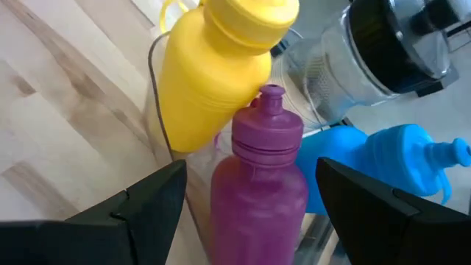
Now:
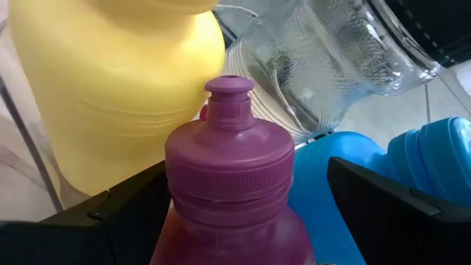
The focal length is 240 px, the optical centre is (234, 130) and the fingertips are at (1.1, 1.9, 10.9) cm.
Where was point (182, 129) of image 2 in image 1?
[242, 110]
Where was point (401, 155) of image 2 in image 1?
[372, 143]
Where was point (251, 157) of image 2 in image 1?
[278, 128]
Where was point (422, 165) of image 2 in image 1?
[382, 150]
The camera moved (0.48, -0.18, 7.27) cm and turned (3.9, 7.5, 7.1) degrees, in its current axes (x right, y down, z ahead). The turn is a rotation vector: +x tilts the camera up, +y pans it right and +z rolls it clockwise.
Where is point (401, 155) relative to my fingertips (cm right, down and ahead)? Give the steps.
In image 1: (372, 143)
Lens distortion: small
Corrected for the turn = (372, 143) rotated by (-3.9, -7.5, -7.1) degrees = (335, 144)
Parallax in x = 335 - 401 = -66 px
Pixels from centre = 335 - 234 = 101 px
Depth = (focal length · move right - pixels from centre · move ahead) / parallax = (240 · 0.48 - 101 · 7.27) / (-66) = (115.2 - 734.27) / (-66) = -619.07 / (-66) = 9.4 cm
Right of the camera = (x - centre x) · depth / focal length = (401 - 234) · 9.4 / 240 = 6.5 cm
Down from the camera = (y - centre y) · depth / focal length = (155 - 130) · 9.4 / 240 = 1.0 cm
From the fingertips = (right, down, depth) - fingertips = (6.5, 1.0, 9.4) - (1.1, 1.9, 10.9) = (5.4, -0.9, -1.5) cm
If I closed now, would that point be between the fingertips? no
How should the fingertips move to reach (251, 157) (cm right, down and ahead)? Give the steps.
In image 1: (278, 128)
Lens distortion: small
Corrected for the turn = (278, 128) rotated by (-3.9, -7.5, -7.1) degrees = (247, 141)
Parallax in y = 141 - 157 = -16 px
Pixels from centre = 141 - 130 = 11 px
Depth = (focal length · move down - pixels from centre · move ahead) / parallax = (240 · (-0.18) - 11 · 7.27) / (-16) = (-43.2 - 79.97) / (-16) = -123.17 / (-16) = 7.7 cm
Right of the camera = (x - centre x) · depth / focal length = (251 - 234) · 7.7 / 240 = 0.5 cm
Down from the camera = (y - centre y) · depth / focal length = (157 - 130) · 7.7 / 240 = 0.9 cm
From the fingertips = (right, down, depth) - fingertips = (0.5, 0.9, 7.7) - (1.1, 1.9, 10.9) = (-0.6, -1.0, -3.2) cm
If I closed now, would that point be between the fingertips? no
